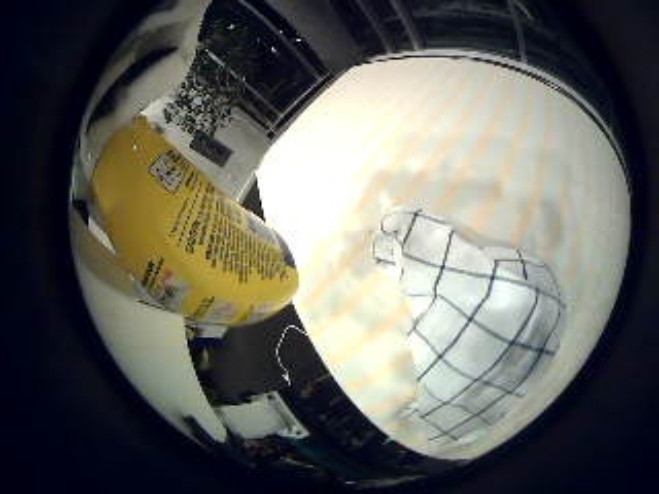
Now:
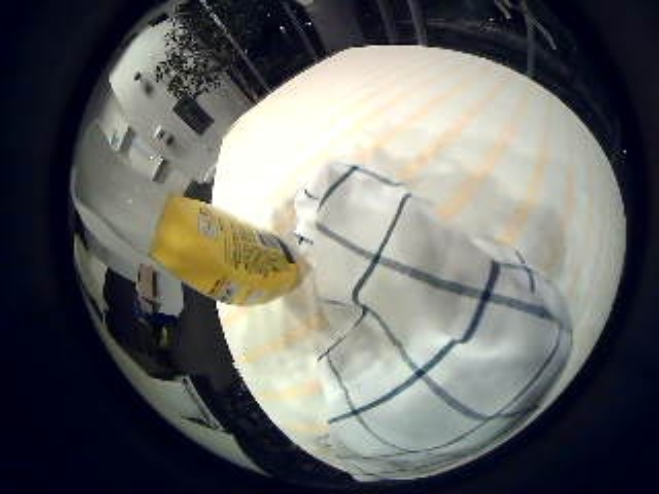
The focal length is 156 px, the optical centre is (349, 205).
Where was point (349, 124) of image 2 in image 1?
[388, 161]
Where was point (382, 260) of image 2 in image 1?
[446, 268]
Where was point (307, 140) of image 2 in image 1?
[356, 178]
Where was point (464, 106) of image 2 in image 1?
[477, 129]
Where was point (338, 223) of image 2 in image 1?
[417, 251]
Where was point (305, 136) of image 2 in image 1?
[352, 174]
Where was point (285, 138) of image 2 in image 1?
[332, 176]
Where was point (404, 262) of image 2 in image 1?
[456, 266]
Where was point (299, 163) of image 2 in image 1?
[356, 199]
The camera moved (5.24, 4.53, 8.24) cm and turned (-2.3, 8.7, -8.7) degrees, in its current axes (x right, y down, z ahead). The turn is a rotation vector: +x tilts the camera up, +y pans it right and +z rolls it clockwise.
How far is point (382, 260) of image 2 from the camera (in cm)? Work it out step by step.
Same point in image 1: (446, 268)
Lens distortion: too large to triangulate
Estimated depth ~ 7.7 cm
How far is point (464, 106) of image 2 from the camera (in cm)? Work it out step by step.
Same point in image 1: (477, 129)
Lens distortion: too large to triangulate
Estimated depth ~ 20.7 cm
